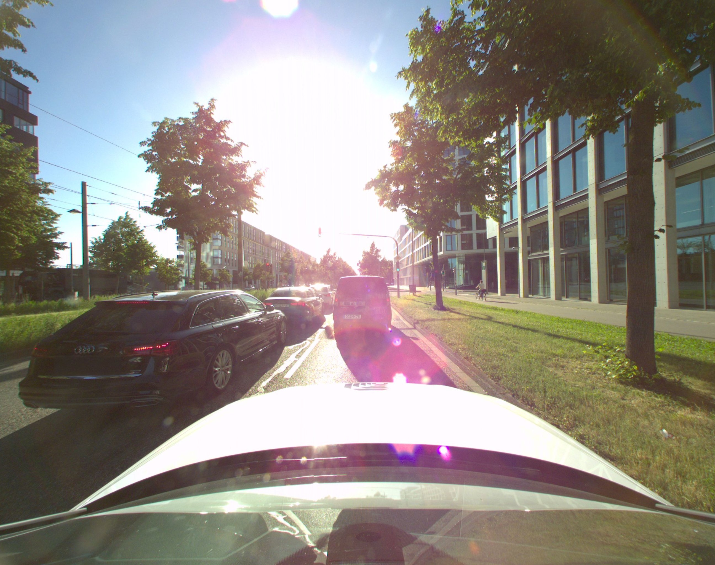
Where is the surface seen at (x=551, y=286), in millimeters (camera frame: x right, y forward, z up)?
(14628, 20662, -408)

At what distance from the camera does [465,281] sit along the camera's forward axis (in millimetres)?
52758

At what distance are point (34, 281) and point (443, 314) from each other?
40919 mm

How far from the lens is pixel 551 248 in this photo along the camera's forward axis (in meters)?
20.7

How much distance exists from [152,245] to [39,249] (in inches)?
369

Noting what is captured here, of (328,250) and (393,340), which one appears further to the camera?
(328,250)

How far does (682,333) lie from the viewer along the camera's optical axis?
742 centimetres

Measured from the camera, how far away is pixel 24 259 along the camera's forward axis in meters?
24.6

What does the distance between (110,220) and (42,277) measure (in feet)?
32.9

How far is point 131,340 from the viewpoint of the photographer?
2.93 m

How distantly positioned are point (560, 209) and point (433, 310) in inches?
592

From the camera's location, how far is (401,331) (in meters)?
8.49

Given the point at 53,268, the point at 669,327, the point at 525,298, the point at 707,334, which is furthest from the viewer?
the point at 53,268

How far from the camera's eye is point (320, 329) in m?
8.83

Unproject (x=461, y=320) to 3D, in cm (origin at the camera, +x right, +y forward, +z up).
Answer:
(351, 949, -140)

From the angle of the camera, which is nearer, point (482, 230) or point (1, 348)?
point (1, 348)

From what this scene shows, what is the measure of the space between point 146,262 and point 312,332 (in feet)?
76.8

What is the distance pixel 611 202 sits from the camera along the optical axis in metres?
18.3

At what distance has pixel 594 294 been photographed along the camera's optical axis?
16.9 m

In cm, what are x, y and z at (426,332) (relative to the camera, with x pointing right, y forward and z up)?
(182, 760, -144)

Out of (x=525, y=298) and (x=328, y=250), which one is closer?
(x=525, y=298)

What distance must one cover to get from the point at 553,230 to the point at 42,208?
1294 inches

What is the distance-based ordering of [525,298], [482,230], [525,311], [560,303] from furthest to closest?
[482,230], [525,298], [560,303], [525,311]
